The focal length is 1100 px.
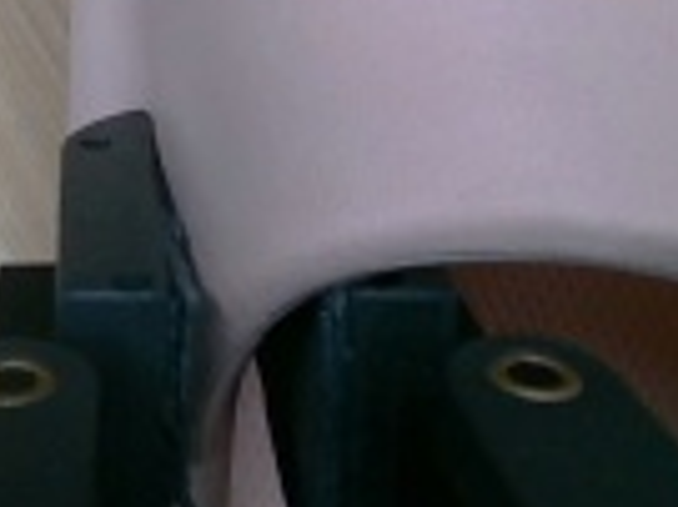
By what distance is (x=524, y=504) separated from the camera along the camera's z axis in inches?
2.55

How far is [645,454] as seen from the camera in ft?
0.231

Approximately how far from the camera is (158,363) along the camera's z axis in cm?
7.8

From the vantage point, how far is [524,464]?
0.223ft

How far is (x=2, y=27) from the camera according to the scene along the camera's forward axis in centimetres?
17.7

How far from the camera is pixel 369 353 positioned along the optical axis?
0.080 m

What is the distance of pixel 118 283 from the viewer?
0.257 ft

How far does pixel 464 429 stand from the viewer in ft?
0.234
